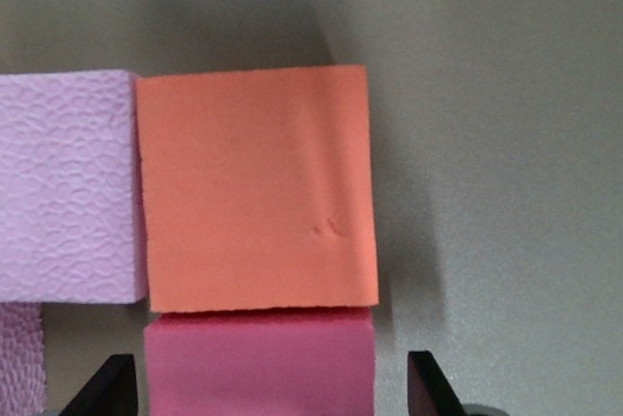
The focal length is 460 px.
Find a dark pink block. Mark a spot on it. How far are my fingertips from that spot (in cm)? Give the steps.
Where the fingertips would meet: at (272, 358), depth ~ 16.4 cm
Dark pink block: at (259, 391), depth ~ 12.0 cm
Ahead = object depth - fingertip depth = 12.0 - 16.4 = -4.4 cm
Right of the fingertips ~ -0.1 cm
Down from the fingertips ~ -0.7 cm
Total distance = sqrt(ahead**2 + right**2 + down**2) = sqrt((-4.4)**2 + (-0.1)**2 + (-0.7)**2) = 4.5 cm
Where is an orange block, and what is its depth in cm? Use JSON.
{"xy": [255, 190], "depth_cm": 11.7}
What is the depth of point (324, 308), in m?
0.125
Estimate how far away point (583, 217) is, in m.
0.171
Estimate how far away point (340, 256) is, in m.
0.116
